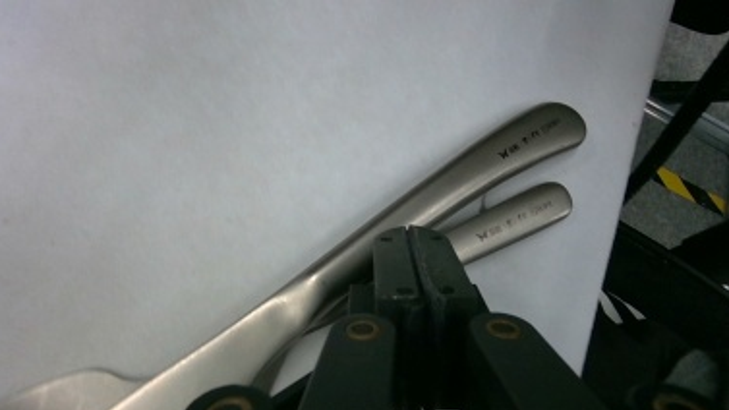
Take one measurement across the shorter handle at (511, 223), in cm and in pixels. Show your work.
Actual size ≈ 1.2 cm
Opposite edges: (501, 203), (519, 239)
Apparent size = √((519 − 501)² + (239 − 203)²) = 40 px
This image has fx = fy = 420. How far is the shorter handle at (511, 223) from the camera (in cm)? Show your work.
Distance from the camera = focal length × actual size ÷ apparent size = 420 × 1.2 ÷ 40 = 12.6 cm
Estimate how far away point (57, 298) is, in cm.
9.8
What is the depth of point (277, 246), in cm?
11.3
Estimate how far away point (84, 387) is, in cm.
9.5
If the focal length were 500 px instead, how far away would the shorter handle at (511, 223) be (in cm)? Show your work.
Distance from the camera = focal length × actual size ÷ apparent size = 500 × 1.2 ÷ 40 = 15.0 cm
